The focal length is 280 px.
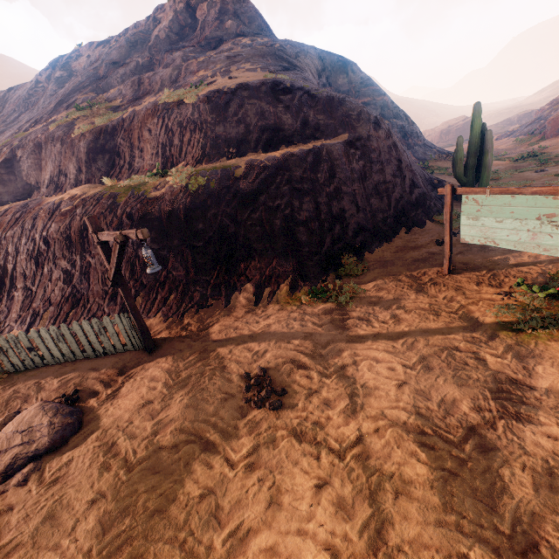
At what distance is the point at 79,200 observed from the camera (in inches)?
366

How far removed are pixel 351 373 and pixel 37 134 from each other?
903 inches

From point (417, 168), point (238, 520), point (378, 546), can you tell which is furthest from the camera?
point (417, 168)

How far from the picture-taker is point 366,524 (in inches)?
112

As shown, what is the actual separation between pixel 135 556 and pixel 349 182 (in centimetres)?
1067

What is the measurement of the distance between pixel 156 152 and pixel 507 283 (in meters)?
13.1

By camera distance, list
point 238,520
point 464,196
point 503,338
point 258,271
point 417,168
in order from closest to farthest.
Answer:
1. point 238,520
2. point 503,338
3. point 464,196
4. point 258,271
5. point 417,168

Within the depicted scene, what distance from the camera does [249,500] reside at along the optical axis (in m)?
3.25

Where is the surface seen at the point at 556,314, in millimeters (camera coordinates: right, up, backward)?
(5081, -632, -5121)

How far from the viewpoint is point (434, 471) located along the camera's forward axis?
3.15m

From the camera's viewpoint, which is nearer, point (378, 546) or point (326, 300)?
point (378, 546)

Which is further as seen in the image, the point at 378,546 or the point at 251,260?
the point at 251,260

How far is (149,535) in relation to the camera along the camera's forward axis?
3117 mm

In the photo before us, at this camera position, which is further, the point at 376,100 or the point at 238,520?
the point at 376,100

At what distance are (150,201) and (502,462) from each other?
9.69 meters

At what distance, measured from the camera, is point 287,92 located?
40.7 feet

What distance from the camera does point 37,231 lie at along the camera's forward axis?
30.1 feet

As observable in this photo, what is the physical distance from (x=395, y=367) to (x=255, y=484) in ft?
9.19

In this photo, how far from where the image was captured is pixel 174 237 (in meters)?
8.33

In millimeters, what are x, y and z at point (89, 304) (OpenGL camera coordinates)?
(-5443, -713, -8008)

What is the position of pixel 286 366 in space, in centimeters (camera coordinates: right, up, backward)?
(13, -157, -505)

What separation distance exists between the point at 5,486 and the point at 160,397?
2224 millimetres

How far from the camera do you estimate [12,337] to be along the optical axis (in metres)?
6.27
